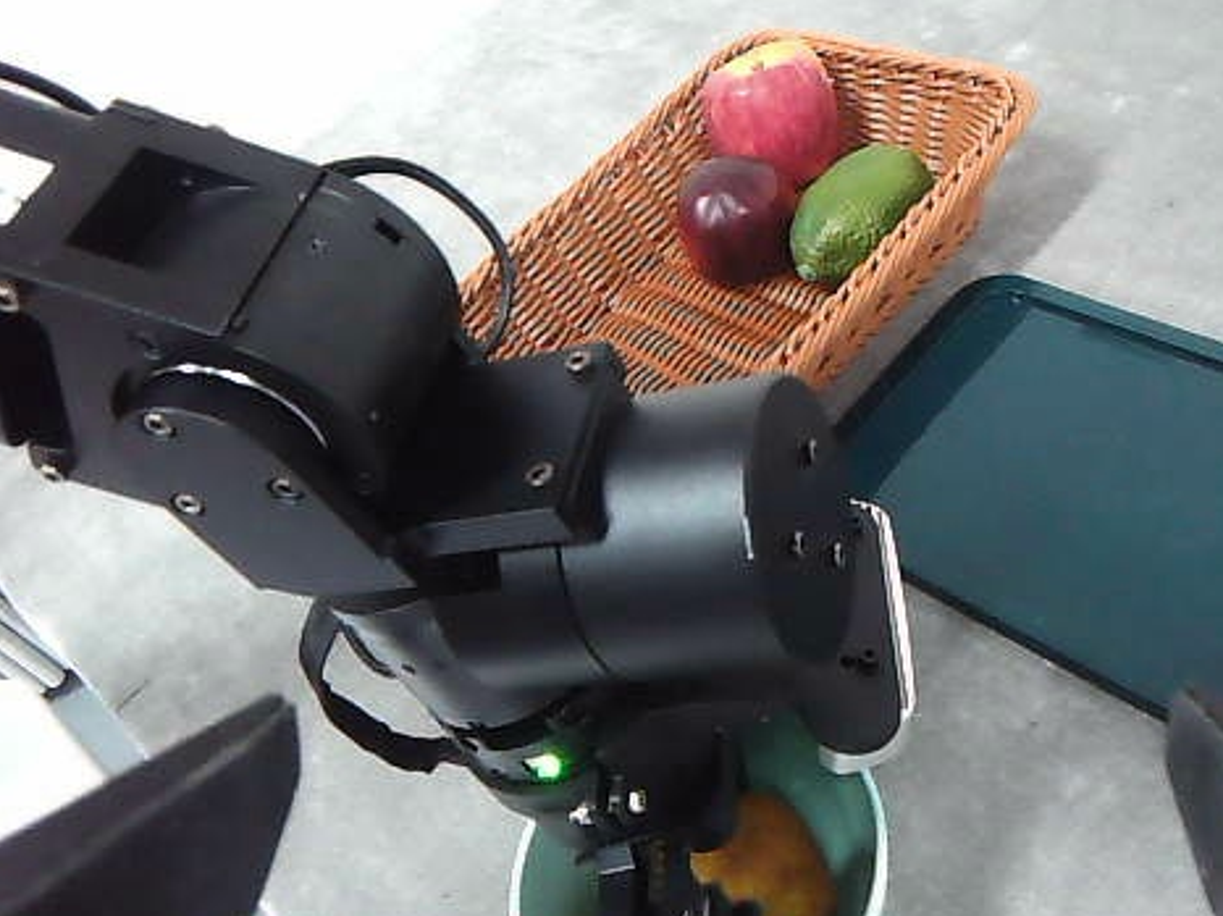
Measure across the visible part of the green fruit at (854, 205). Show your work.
Real size ~ 7.5 cm
Endpoints: (796, 264), (909, 150)
Apparent size = sqrt((909 - 796)**2 + (264 - 150)**2) = 161 px
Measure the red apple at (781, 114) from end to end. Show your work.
Real size ~ 6.6 cm
Endpoints: (707, 133), (832, 102)
Apparent size = sqrt((832 - 707)**2 + (133 - 102)**2) = 129 px
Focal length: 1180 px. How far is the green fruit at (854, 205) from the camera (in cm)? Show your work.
Distance from the camera = focal length * real size / apparent size = 1180 * 7.5 / 161 = 55.0 cm
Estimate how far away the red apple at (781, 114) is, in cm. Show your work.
Distance from the camera = focal length * real size / apparent size = 1180 * 6.6 / 129 = 60.4 cm
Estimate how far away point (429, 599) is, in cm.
24.8
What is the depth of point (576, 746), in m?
0.285
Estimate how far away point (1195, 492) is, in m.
0.460
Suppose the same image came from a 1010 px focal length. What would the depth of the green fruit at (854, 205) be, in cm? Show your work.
Distance from the camera = focal length * real size / apparent size = 1010 * 7.5 / 161 = 47.0 cm
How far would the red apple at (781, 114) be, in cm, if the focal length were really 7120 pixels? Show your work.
Distance from the camera = focal length * real size / apparent size = 7120 * 6.6 / 129 = 364.3 cm
